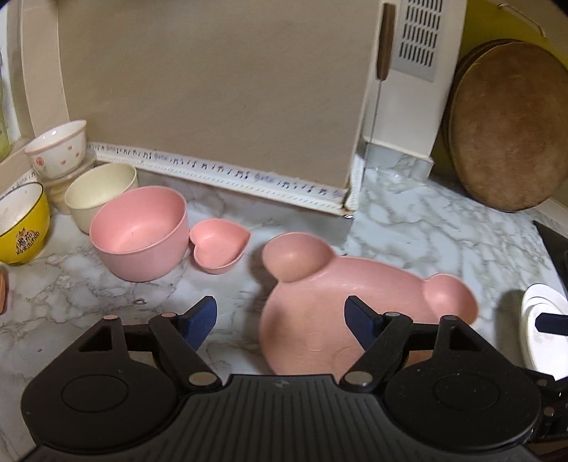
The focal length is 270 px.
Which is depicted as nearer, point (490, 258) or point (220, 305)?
point (220, 305)

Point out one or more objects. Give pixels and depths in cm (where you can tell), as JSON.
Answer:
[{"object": "yellow bowl", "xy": [21, 227]}, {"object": "round wooden board", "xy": [507, 128]}, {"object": "pink bowl", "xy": [141, 234], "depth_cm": 29.5}, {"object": "pink bear-shaped plate", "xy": [319, 320], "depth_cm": 24.1}, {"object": "flowered white bowl", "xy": [59, 147]}, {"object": "white plate", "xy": [543, 305]}]

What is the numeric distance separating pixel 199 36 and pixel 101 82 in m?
0.190

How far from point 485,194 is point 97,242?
66.2cm

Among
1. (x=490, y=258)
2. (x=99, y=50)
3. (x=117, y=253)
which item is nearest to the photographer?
(x=117, y=253)

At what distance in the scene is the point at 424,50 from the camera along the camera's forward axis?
1.041ft

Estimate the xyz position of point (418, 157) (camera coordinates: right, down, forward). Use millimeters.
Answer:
(257, -149, 439)

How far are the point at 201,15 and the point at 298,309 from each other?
0.311 metres

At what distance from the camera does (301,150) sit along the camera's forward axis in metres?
0.267

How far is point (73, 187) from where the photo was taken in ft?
0.943

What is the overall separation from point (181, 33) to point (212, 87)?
0.252 ft

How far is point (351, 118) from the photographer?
8.96 inches

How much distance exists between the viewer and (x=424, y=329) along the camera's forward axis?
0.284 feet

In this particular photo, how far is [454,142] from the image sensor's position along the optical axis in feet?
1.273

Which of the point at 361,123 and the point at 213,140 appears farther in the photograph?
the point at 213,140

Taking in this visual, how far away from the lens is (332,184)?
0.282 m

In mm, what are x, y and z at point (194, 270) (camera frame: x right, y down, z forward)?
(-95, 37, 278)

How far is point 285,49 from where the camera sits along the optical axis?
201mm
